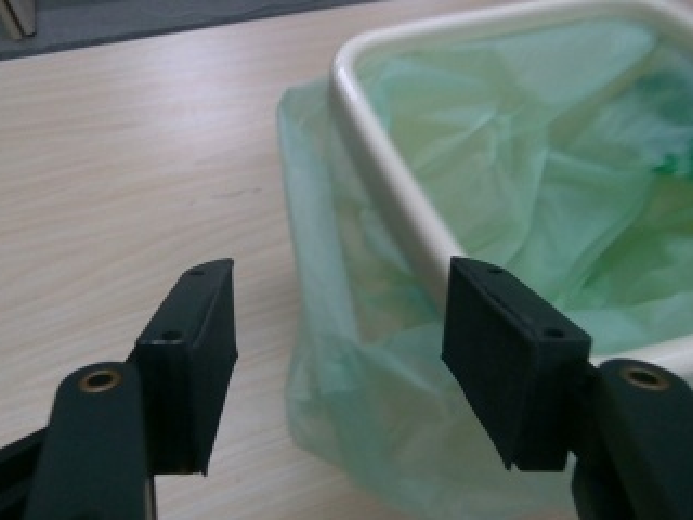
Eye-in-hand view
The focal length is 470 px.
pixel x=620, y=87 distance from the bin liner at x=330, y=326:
17.2 cm.
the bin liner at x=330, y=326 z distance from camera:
15.0 cm.
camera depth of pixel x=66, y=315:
27.0 cm.
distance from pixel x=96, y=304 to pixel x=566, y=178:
26.8 cm.
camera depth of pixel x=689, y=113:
20.3 cm.
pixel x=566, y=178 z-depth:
22.6 cm.
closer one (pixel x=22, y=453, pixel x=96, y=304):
Pixel x=22, y=453.
